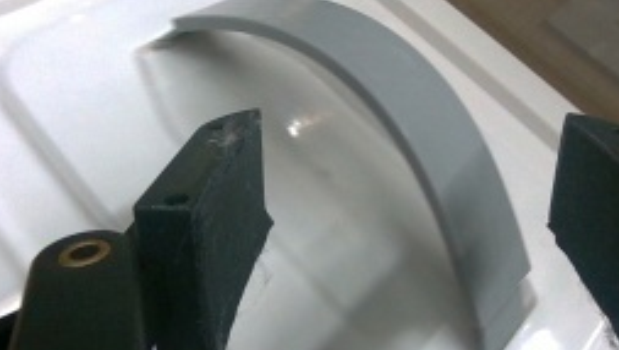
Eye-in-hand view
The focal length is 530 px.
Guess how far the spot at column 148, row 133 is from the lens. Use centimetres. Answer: 15.4 centimetres
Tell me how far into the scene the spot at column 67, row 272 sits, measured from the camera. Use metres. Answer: 0.063 metres
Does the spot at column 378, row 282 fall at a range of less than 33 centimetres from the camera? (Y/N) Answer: Y
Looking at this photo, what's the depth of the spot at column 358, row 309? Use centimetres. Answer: 14.0 centimetres
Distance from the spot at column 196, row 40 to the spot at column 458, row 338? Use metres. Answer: 0.120 metres
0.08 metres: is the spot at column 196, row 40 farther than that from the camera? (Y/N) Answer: Y
